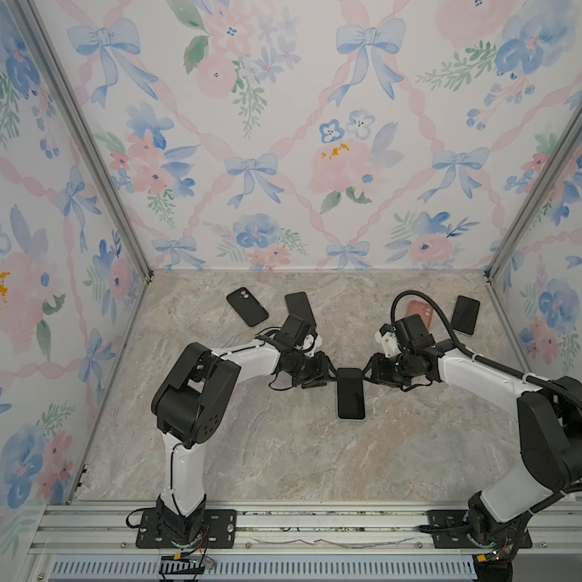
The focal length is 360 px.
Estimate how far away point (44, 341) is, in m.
0.765
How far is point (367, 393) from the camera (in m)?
0.955
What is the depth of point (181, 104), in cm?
86.3
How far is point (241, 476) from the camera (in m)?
0.827
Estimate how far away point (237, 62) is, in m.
0.799
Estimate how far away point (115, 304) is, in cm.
108.7
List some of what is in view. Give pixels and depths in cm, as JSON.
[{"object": "aluminium rail frame", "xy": [275, 541], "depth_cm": 74.6}, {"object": "phone with pink edge", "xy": [294, 301], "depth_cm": 115.6}, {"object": "black phone", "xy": [463, 317], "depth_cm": 111.5}]
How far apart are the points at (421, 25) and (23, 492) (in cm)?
124.0
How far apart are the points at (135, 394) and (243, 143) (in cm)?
71.4
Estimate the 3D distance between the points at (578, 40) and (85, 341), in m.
1.310
